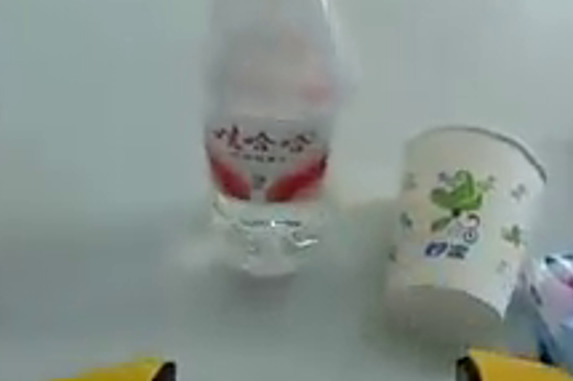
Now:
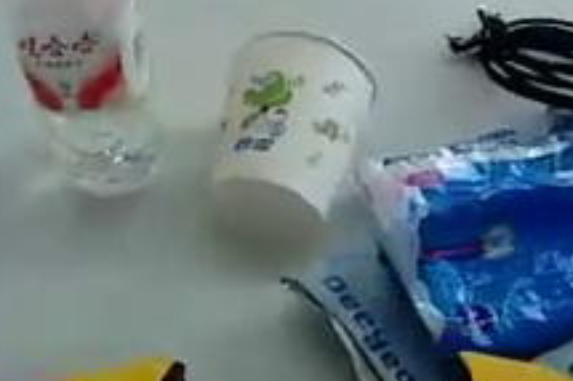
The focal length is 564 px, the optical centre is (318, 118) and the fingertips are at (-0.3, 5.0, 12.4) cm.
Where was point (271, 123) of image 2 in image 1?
[465, 229]
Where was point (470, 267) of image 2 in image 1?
out of view
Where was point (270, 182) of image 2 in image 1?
[463, 291]
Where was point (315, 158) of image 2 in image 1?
[502, 265]
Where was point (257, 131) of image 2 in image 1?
[450, 237]
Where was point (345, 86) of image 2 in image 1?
[526, 189]
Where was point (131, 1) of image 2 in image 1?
[349, 99]
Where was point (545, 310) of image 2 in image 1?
out of view
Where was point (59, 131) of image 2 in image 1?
[226, 209]
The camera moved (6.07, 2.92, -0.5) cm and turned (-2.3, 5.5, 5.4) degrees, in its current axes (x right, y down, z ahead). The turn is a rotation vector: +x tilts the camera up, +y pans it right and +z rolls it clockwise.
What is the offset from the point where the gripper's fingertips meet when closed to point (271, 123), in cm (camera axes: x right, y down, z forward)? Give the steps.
Match in image 1: (465, 229)
Lens distortion: small
Without the rotation = (465, 229) rotated by (2.3, -5.5, -5.4) degrees = (416, 192)
Parallax in x = 416 - 271 = 145 px
Pixels from centre = 416 - 318 = 98 px
Depth = (focal length × move right - pixels from centre × move ahead) / parallax = (564 × 6.07 - 98 × (-0.5)) / 145 = (3423.48 - (-49)) / 145 = 3472.48 / 145 = 23.9 cm
Right of the camera = (x - centre x) × depth / focal length = (271 - 318) × 23.9 / 564 = -2.0 cm
Down from the camera = (y - centre y) × depth / focal length = (123 - 118) × 23.9 / 564 = 0.2 cm
Offset = (right, down, depth) - fingertips = (-2.0, 0.2, 23.9) - (-0.3, 5.0, 12.4) = (-1.7, -4.8, 11.5) cm
Between the fingers? no
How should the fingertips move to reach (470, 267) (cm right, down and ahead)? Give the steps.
Match in image 1: out of view, so can't triangulate
Depth by eye ≈ 22.5 cm
Right of the camera ≈ 6.4 cm
Down from the camera ≈ 6.3 cm
Offset = (right, down, depth) - fingertips = (6.4, 6.3, 22.5) - (-0.3, 5.0, 12.4) = (6.7, 1.3, 10.1) cm
Between the fingers? no
